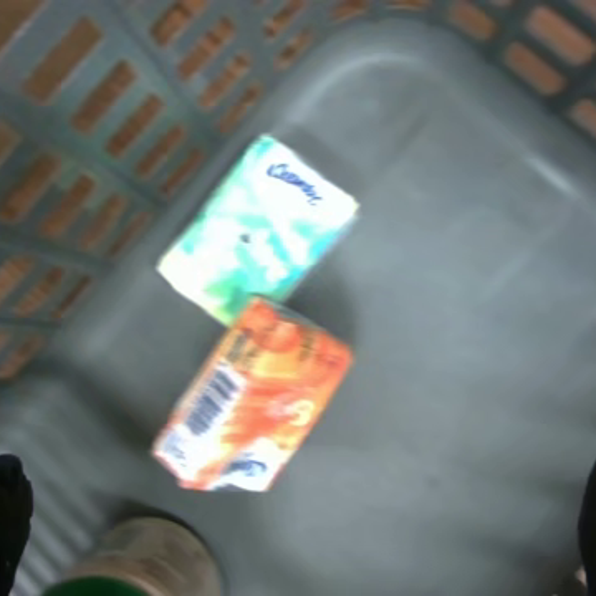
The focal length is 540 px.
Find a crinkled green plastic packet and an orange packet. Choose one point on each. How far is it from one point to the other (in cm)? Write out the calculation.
Crinkled green plastic packet: at (270, 222), depth ≈ 22.1 cm
Orange packet: at (249, 408), depth ≈ 20.0 cm
Difference across the image ≈ 7.2 cm
Depth difference = 22.1 - 20.0 = 2.1 cm
Total distance = sqrt(difference across the image^2 + depth difference^2) = sqrt(7.2^2 + 2.1^2) = 7.5 cm
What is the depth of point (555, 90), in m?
0.215
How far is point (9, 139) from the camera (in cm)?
14.7
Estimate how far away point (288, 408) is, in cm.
21.2
